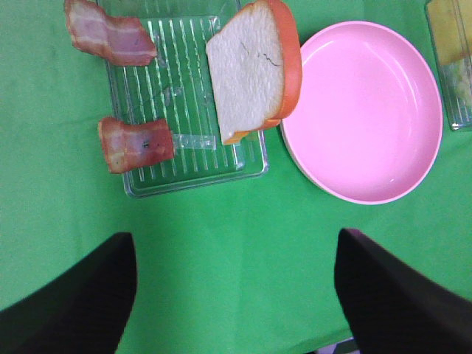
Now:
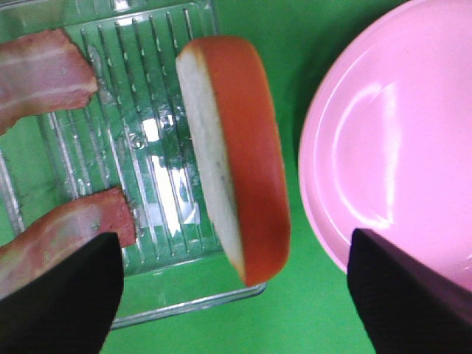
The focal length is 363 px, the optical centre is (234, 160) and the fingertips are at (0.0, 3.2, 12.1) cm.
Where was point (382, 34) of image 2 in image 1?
[322, 42]
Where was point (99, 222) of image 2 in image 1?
[149, 142]
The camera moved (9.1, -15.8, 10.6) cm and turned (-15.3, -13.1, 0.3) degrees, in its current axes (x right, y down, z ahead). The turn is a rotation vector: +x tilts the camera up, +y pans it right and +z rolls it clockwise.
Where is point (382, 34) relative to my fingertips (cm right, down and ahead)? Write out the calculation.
Match in image 1: (322, 42)
Lens distortion: small
Corrected for the turn = (322, 42) rotated by (15.3, 13.1, -0.3) degrees = (437, -99)
Disparity in y = -99 − 34 = -133 px
Pixels from centre = -99 − 160 = -259 px
Depth = (focal length × move down − pixels from centre × move ahead) / disparity = (363 × (-15.8) − (-259) × 10.6) / (-133) = (-5735.4 − (-2745.4)) / (-133) = -2990 / (-133) = 22.5 cm
Right of the camera = (x − centre x) × depth / focal length = (382 − 234) × 22.5 / 363 = 9.2 cm
Down from the camera = (y − centre y) × depth / focal length = (34 − 160) × 22.5 / 363 = -7.8 cm
From the fingertips = (right, down, depth) − fingertips = (9.2, -7.8, 22.5) − (0.0, 3.2, 12.1) = (9.2, -11.0, 10.4) cm
Between the fingers? no
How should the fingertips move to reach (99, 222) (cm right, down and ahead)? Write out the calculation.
Match in image 1: (149, 142)
Lens distortion: small
Corrected for the turn = (149, 142) rotated by (15.3, 13.1, -0.3) degrees = (232, 43)
Disparity in y = 43 − 222 = -179 px
Pixels from centre = 43 − 160 = -117 px
Depth = (focal length × move down − pixels from centre × move ahead) / disparity = (363 × (-15.8) − (-117) × 10.6) / (-179) = (-5735.4 − (-1240.2)) / (-179) = -4495.2 / (-179) = 25.1 cm
Right of the camera ≈ -9.2 cm
Down from the camera ≈ 4.2 cm
From the fingertips = (right, down, depth) − fingertips = (-9.2, 4.2, 25.1) − (0.0, 3.2, 12.1) = (-9.2, 1.0, 13.0) cm
Between the fingers? no
